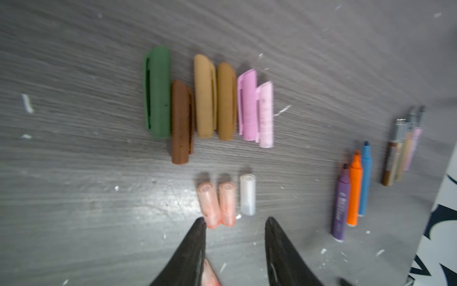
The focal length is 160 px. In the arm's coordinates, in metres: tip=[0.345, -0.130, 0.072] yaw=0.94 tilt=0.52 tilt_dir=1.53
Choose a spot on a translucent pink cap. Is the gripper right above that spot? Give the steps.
Translucent pink cap: at (207, 195)
Spot straight below the gripper: (207, 188)
Gap right in the image: about -0.001 m
Gap up in the image: about -0.003 m
Image right, in the arm's axes = (cos(yaw), sin(yaw)) = (cos(0.94), sin(0.94)) = (0.590, 0.808)
Image up, in the arm's axes = (-sin(yaw), cos(yaw)) = (-0.808, 0.590)
Move = gap right * image right + gap up * image up = -0.001 * (0.590, 0.808) + (-0.003) * (-0.808, 0.590) = (0.002, -0.003) m
Goal = tip + move = (0.345, -0.130) + (0.002, -0.003) = (0.347, -0.133) m
Distance to move = sqrt(0.002^2 + (-0.003)^2) = 0.004 m
Lined up (within 0.02 m)? 0.004 < 0.02, so yes
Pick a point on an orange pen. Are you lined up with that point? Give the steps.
Orange pen: at (356, 166)
Spot straight below the gripper: (207, 188)
Gap right in the image: about 0.227 m
Gap up in the image: about -0.017 m, ignoring height (the point only appears above the landing spot because of the viewpoint)
Image right, in the arm's axes = (cos(yaw), sin(yaw)) = (cos(0.94), sin(0.94)) = (0.590, 0.808)
Image up, in the arm's axes = (-sin(yaw), cos(yaw)) = (-0.808, 0.590)
Move = gap right * image right + gap up * image up = 0.227 * (0.590, 0.808) + (-0.017) * (-0.808, 0.590) = (0.148, 0.173) m
Goal = tip + move = (0.345, -0.130) + (0.148, 0.173) = (0.493, 0.043) m
Distance to move = sqrt(0.148^2 + 0.173^2) = 0.228 m
Lined up (within 0.02 m)? 0.228 >= 0.02, so no
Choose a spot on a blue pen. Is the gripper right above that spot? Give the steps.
Blue pen: at (365, 151)
Spot straight below the gripper: (207, 188)
Gap right in the image: about 0.248 m
Gap up in the image: about 0.001 m
Image right, in the arm's axes = (cos(yaw), sin(yaw)) = (cos(0.94), sin(0.94)) = (0.590, 0.808)
Image up, in the arm's axes = (-sin(yaw), cos(yaw)) = (-0.808, 0.590)
Move = gap right * image right + gap up * image up = 0.248 * (0.590, 0.808) + 0.001 * (-0.808, 0.590) = (0.146, 0.201) m
Goal = tip + move = (0.345, -0.130) + (0.146, 0.201) = (0.491, 0.071) m
Distance to move = sqrt(0.146^2 + 0.201^2) = 0.248 m
Lined up (within 0.02 m)? 0.248 >= 0.02, so no
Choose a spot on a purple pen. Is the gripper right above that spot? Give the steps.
Purple pen: at (341, 204)
Spot straight below the gripper: (207, 188)
Gap right in the image: about 0.205 m
Gap up in the image: about -0.071 m
Image right, in the arm's axes = (cos(yaw), sin(yaw)) = (cos(0.94), sin(0.94)) = (0.590, 0.808)
Image up, in the arm's axes = (-sin(yaw), cos(yaw)) = (-0.808, 0.590)
Move = gap right * image right + gap up * image up = 0.205 * (0.590, 0.808) + (-0.071) * (-0.808, 0.590) = (0.178, 0.124) m
Goal = tip + move = (0.345, -0.130) + (0.178, 0.124) = (0.523, -0.006) m
Distance to move = sqrt(0.178^2 + 0.124^2) = 0.217 m
Lined up (within 0.02 m)? 0.217 >= 0.02, so no
